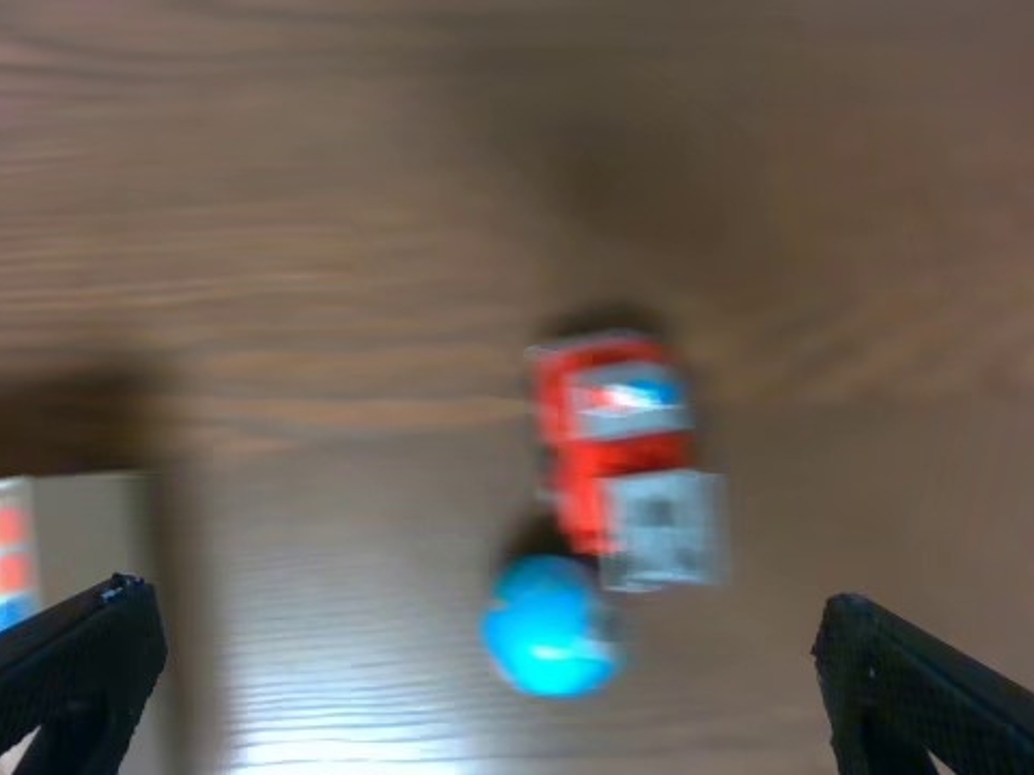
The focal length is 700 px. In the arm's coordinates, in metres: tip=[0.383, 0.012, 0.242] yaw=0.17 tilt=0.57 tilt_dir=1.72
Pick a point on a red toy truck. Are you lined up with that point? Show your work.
Red toy truck: at (630, 496)
Where the gripper would land: (476, 525)
Gap right in the image ≈ 0.060 m
Gap up in the image ≈ 0.017 m
Image right, in the arm's axes = (cos(yaw), sin(yaw)) = (cos(0.17), sin(0.17)) = (0.986, 0.169)
Image up, in the arm's axes = (-sin(yaw), cos(yaw)) = (-0.169, 0.986)
Move = gap right × image right + gap up × image up = 0.060 × (0.986, 0.169) + 0.017 × (-0.169, 0.986) = (0.056, 0.027) m
Target = tip + move = (0.383, 0.012) + (0.056, 0.027) = (0.439, 0.039) m
Length of the move = √(0.056² + 0.027²) = 0.062 m
Lined up (within 0.02 m)? 0.062 ≥ 0.02, so no
